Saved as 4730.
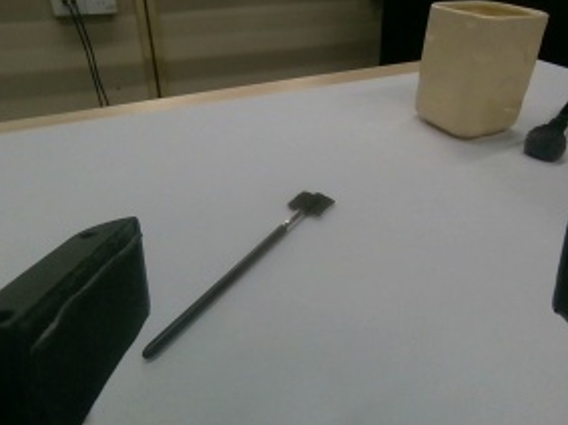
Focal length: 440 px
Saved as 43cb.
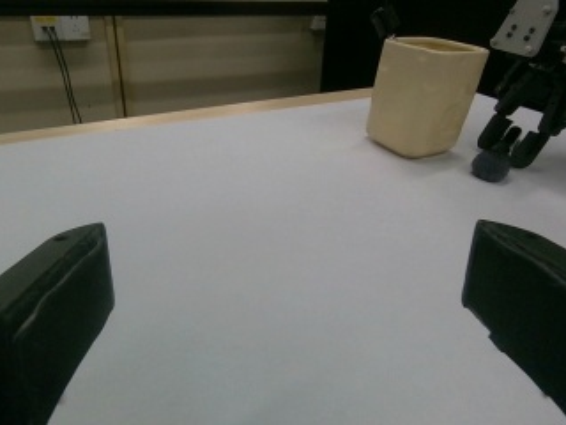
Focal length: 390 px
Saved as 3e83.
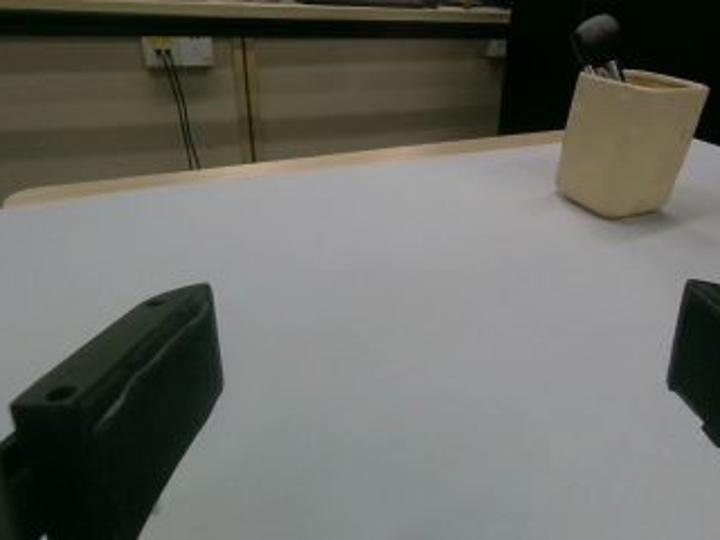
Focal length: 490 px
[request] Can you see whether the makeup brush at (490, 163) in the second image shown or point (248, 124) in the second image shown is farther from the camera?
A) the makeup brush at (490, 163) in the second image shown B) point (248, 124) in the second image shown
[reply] B
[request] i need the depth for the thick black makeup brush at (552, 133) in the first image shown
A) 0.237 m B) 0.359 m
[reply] B
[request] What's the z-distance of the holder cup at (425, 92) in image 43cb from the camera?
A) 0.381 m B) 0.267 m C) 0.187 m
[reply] A
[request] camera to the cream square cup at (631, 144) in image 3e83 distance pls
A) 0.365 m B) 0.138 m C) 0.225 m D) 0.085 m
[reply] A
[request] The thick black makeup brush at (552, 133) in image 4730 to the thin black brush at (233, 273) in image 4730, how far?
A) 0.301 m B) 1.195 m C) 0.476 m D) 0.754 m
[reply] A
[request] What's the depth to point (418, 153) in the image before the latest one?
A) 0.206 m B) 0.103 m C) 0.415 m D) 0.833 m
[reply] C
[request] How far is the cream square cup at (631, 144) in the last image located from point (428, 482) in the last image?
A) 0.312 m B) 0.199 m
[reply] A
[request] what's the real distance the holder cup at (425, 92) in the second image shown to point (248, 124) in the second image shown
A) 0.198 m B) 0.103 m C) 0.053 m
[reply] A
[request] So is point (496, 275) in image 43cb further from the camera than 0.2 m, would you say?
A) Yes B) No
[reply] B
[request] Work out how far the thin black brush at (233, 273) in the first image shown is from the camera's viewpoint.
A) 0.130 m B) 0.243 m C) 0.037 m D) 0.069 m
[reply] B
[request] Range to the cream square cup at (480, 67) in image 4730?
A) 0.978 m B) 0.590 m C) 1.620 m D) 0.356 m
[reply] D
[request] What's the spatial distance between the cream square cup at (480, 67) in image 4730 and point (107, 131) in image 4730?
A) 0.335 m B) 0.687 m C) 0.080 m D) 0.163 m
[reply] A
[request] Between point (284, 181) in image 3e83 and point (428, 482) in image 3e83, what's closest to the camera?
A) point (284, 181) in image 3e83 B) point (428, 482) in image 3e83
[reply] B
